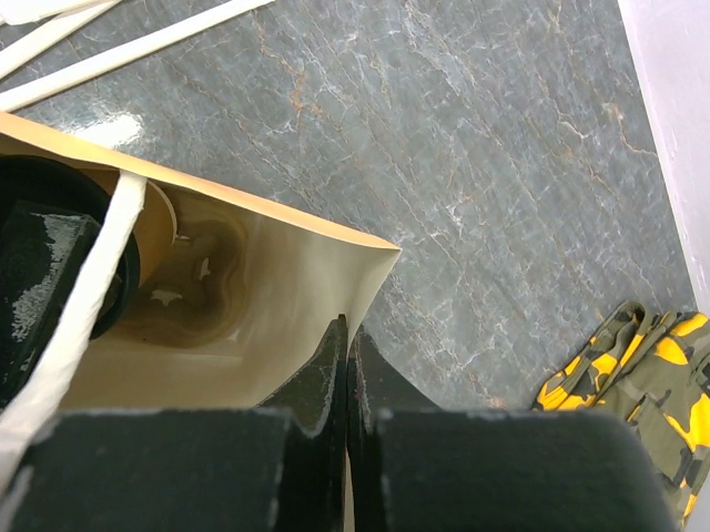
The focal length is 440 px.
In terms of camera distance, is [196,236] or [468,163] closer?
[196,236]

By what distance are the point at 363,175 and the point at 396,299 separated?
0.120m

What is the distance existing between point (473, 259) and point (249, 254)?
232mm

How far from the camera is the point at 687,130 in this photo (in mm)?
501

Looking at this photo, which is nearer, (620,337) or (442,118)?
(442,118)

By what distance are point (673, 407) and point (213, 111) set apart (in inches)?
23.55

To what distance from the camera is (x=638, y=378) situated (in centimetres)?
49.1

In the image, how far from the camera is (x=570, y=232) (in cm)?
48.7

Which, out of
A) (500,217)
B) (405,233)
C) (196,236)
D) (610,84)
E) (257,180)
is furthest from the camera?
(610,84)

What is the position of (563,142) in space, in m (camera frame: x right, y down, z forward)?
(0.231, -0.138, 0.474)

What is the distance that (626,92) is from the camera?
1.651 feet

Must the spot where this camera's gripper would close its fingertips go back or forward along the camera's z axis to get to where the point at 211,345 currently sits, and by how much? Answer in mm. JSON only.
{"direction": "forward", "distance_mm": 173}

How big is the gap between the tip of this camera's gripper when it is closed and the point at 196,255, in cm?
21.4

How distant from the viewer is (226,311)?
0.328m

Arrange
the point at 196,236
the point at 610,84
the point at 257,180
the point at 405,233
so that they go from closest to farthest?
the point at 196,236 < the point at 257,180 < the point at 405,233 < the point at 610,84

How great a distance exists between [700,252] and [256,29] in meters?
0.589

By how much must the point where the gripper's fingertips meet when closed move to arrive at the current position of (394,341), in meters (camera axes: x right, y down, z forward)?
(0.042, 0.051, 0.268)

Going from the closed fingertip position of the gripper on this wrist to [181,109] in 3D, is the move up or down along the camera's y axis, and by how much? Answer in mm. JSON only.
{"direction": "up", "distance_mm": 144}

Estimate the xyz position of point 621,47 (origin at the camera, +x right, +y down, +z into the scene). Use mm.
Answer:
(311, -255, 497)

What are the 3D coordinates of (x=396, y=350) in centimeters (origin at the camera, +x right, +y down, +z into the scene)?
(4.2, 8.0, 41.8)

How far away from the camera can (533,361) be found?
18.88 inches

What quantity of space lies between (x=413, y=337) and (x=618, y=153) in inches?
13.18

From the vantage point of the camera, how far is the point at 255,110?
35.7 cm

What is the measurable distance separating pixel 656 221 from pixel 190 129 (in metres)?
0.546

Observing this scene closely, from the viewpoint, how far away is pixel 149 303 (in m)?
0.319

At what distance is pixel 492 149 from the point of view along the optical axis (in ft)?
1.450

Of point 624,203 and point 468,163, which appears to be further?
point 624,203
